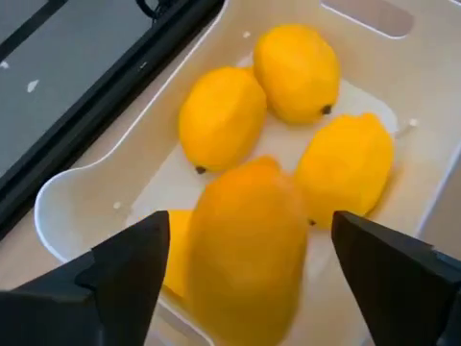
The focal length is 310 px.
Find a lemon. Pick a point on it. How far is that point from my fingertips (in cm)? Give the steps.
Where the fingertips would meet: at (252, 230), depth ≈ 11.0 cm
Lemon: at (296, 66), depth ≈ 17.9 cm
Ahead = object depth - fingertip depth = 17.9 - 11.0 = 6.9 cm
Right of the fingertips ≈ 3.2 cm
Down from the fingertips ≈ -8.2 cm
Straight-line distance = sqrt(ahead^2 + right^2 + down^2) = sqrt(6.9^2 + 3.2^2 + (-8.2)^2) = 11.2 cm
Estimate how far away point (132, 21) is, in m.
1.255
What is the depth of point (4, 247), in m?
0.206
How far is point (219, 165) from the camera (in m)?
0.184
